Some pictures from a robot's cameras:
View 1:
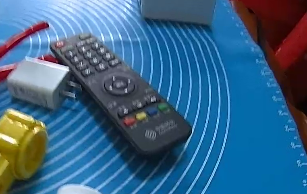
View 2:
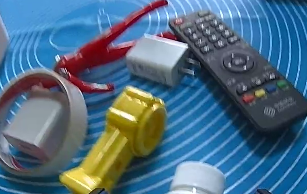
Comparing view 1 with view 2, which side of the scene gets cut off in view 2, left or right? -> Right.
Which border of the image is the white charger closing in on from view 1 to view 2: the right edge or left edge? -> Right edge.
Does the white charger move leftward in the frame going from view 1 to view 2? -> No.
